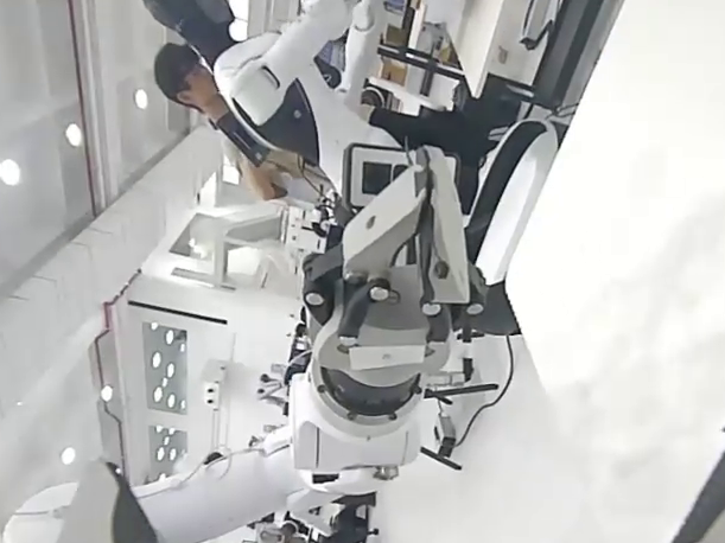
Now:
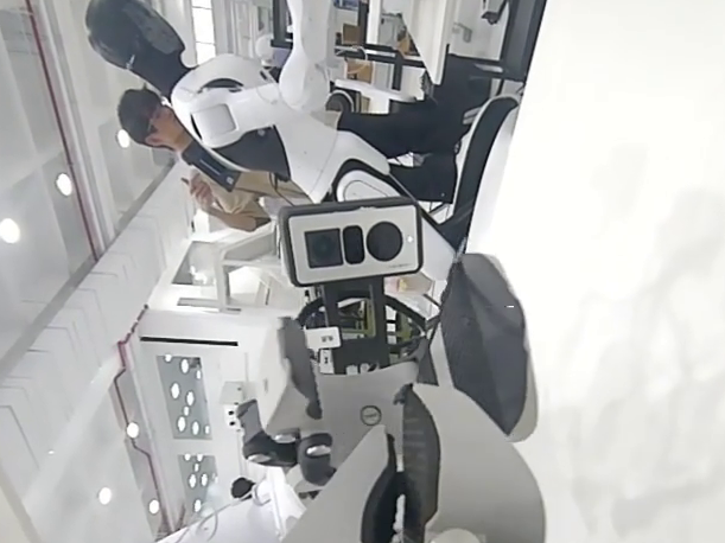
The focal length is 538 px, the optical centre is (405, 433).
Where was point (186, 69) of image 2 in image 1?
[233, 41]
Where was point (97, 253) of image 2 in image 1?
[97, 209]
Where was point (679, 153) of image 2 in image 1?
[719, 178]
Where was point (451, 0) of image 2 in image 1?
[500, 21]
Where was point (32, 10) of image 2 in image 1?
out of view
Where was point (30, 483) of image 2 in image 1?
out of view
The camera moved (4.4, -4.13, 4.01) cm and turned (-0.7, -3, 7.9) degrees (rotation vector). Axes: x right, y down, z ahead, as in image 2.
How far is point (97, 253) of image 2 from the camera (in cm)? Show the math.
Same point in image 1: (97, 209)
Lens distortion: small
With the camera's turn undone = (97, 209) rotated by (0.7, 3, -7.9) degrees = (105, 250)
Disparity in x = 105 - 97 = 8 px, too small to triangulate
Estimated depth ≈ 553.7 cm
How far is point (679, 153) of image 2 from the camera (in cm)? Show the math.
Same point in image 1: (719, 178)
Lens distortion: small
With the camera's turn undone = (719, 178) rotated by (0.7, 3, -7.9) degrees = (720, 117)
Disparity in x = 720 - 679 = 41 px
Pixels from centre = 720 - 405 = 315 px
Depth = (focal length * move right - pixels from centre * move ahead) / disparity = (538 * 4.4 - 315 * 4.01) / 41 = (2367.2 - 1263.15) / 41 = 1104.05 / 41 = 26.9 cm
